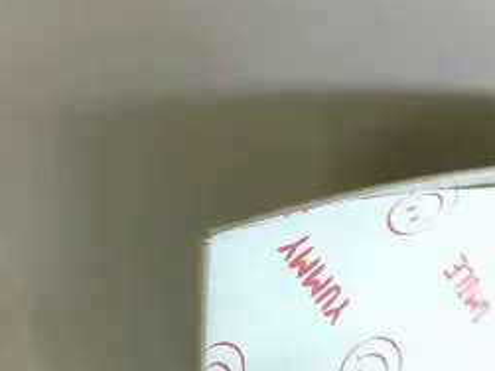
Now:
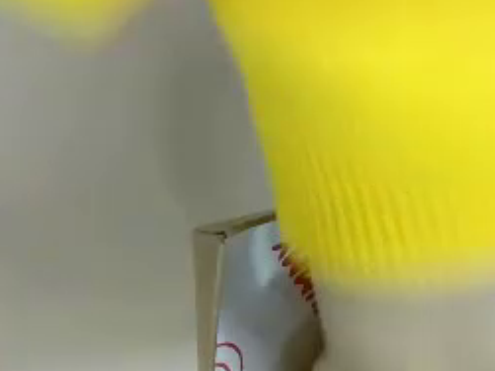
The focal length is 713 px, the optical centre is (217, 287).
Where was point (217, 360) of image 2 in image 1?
moved
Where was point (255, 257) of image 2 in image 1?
moved
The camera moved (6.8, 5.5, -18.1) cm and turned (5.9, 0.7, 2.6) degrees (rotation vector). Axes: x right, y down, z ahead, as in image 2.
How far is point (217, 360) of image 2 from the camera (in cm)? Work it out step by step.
Same point in image 1: it moved, so can't triangulate
Estimated depth ≈ 14.0 cm
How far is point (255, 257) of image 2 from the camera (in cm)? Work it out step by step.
Same point in image 1: it moved, so can't triangulate
Estimated depth ≈ 13.6 cm
